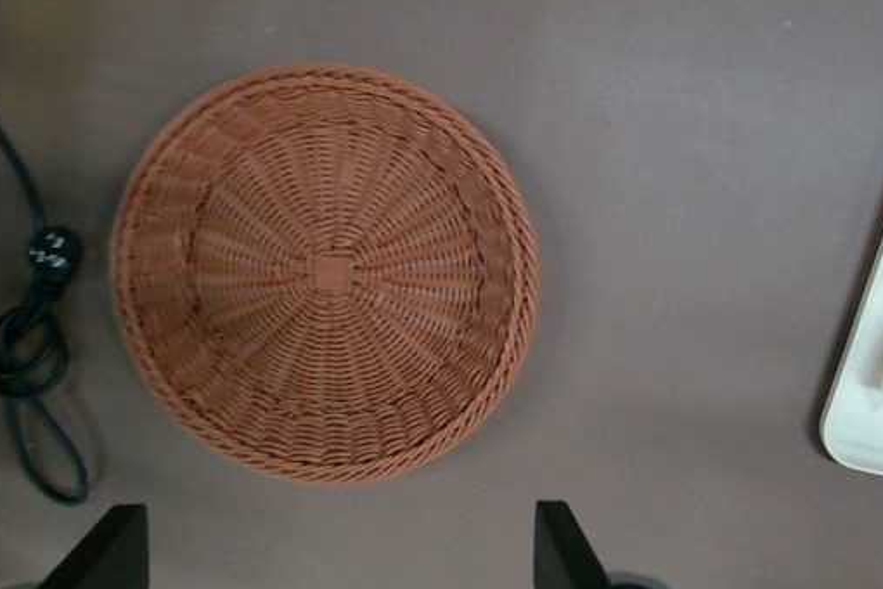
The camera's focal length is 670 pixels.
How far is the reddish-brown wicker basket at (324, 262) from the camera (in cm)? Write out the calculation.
Real span: about 28.8 cm
Opposite edges: (115, 274), (537, 274)
Span in the image = 537 - 115 = 422 px
Distance = focal length * real span / span in the image = 670 * 28.8 / 422 = 45.7 cm
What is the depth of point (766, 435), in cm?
51.7
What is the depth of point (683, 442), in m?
0.520
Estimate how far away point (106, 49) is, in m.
0.491
